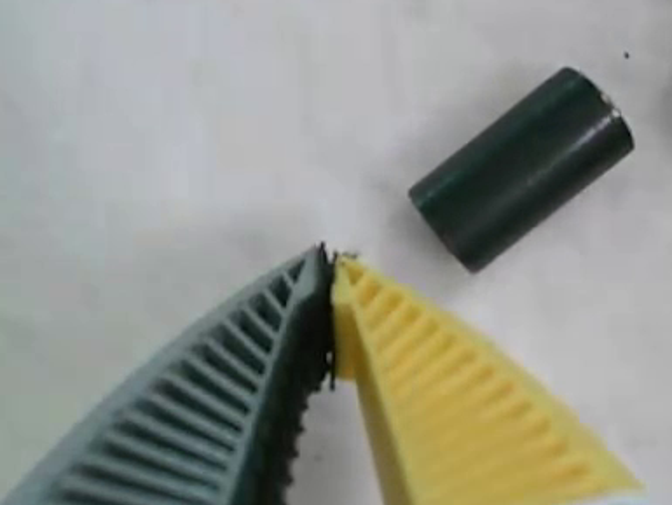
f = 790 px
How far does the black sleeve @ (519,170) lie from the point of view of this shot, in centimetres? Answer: Around 13.6 cm
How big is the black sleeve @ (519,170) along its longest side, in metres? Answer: Around 0.038 m
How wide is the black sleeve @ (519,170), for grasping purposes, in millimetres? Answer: Around 19 mm
